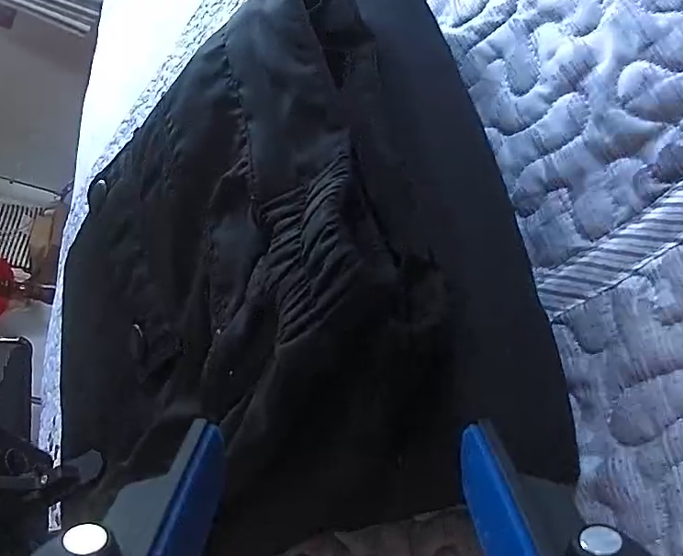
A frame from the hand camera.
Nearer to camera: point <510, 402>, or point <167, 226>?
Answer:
Point <510, 402>.
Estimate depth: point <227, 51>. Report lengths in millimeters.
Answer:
211 mm.
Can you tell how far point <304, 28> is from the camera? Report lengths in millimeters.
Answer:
187 mm.
